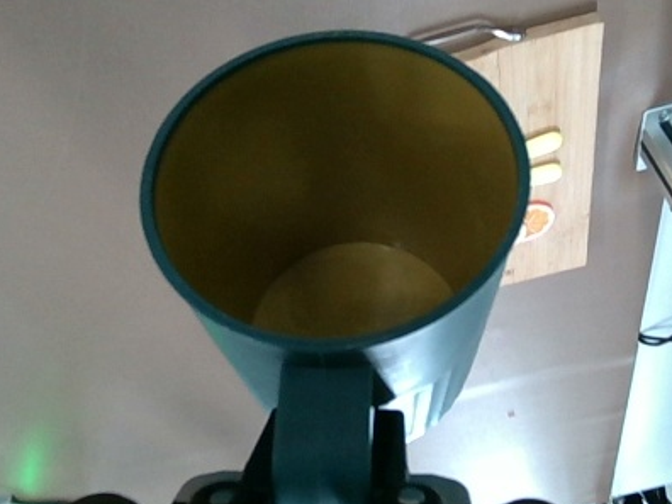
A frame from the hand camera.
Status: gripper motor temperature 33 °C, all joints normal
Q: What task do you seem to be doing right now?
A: Holding a container by its handle
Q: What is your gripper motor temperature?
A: 33 °C
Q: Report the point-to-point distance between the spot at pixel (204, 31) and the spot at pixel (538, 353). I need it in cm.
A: 66.5 cm
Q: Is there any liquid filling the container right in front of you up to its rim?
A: No, it isn't full
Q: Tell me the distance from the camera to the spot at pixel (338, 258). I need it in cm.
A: 21.3 cm
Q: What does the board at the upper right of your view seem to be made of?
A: It seems to be made of light-coloured wood.
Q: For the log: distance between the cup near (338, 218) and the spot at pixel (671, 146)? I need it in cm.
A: 48.4 cm
